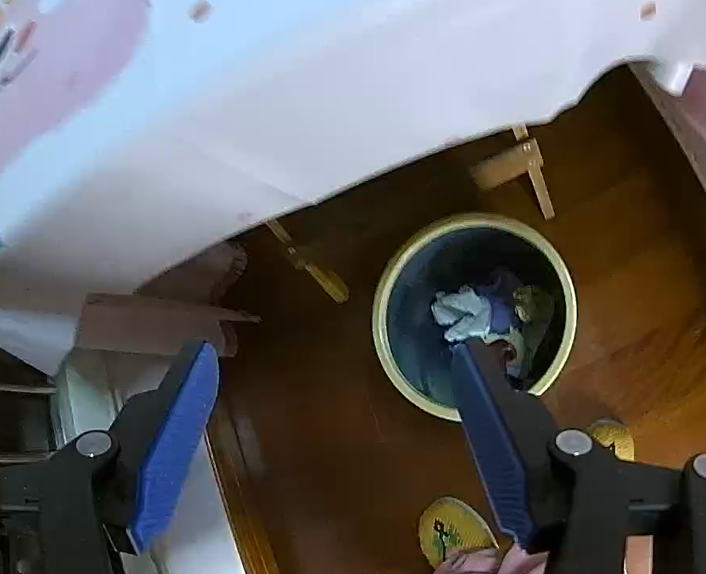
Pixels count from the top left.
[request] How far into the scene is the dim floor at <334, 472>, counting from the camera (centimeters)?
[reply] 80.7cm, roughly.
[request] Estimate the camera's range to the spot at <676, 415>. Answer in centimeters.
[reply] I'd say 60.2cm.
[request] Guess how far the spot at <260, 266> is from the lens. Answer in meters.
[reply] Estimated at 0.919m.
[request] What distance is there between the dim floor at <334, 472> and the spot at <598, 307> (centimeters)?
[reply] Close to 51.2cm.
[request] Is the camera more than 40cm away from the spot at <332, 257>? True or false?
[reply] True.
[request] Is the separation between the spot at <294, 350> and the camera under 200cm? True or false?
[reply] True.
